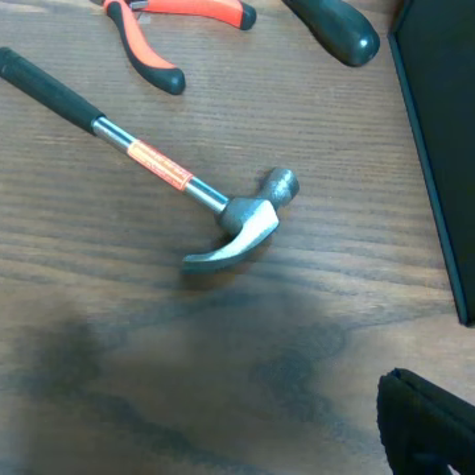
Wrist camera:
If you had to nudge the handle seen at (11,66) into the gripper's reach, which direction, left or right, in the camera frame would you nudge it?
Right.
If you stood beside the camera facing the same way as the lens, which side is the handle on, left or right?
Left.
